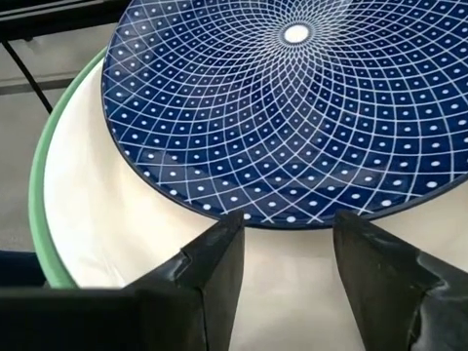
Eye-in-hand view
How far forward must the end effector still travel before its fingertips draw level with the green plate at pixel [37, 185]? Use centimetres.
around 3.6 centimetres

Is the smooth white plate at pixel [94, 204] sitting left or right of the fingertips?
left

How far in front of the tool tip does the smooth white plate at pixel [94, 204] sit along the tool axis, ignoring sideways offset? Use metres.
around 0.036 metres

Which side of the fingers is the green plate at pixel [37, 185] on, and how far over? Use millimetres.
112 millimetres to the left

